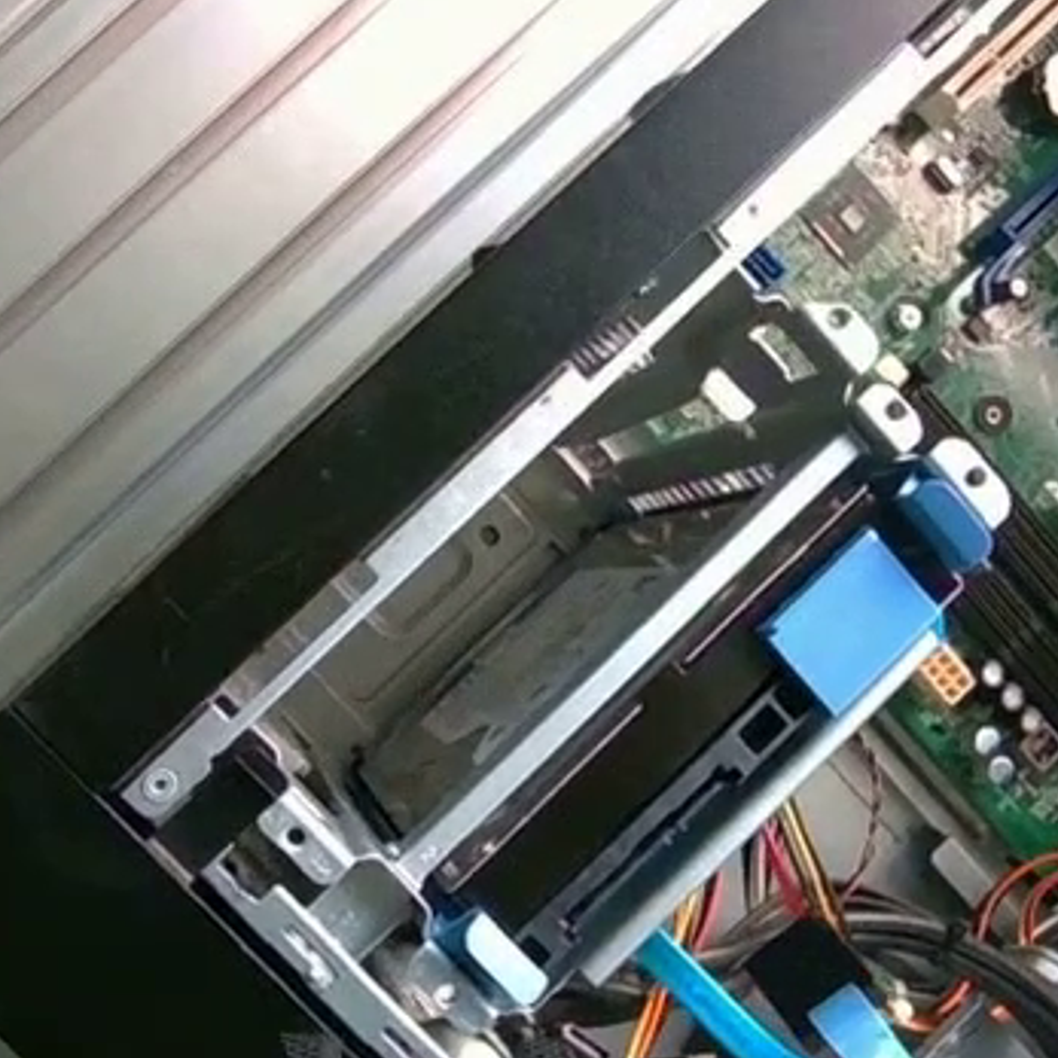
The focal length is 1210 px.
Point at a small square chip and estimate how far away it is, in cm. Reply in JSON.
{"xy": [849, 214], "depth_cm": 34.6}
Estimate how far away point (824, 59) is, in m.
0.184
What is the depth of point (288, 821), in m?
0.193
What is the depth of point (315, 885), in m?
0.197
